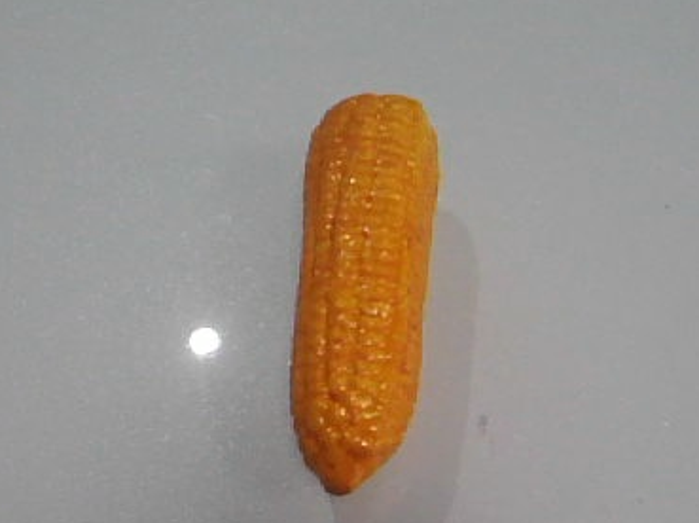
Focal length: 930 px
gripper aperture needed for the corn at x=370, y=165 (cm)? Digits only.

3.8

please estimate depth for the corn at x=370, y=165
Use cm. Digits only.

29.0

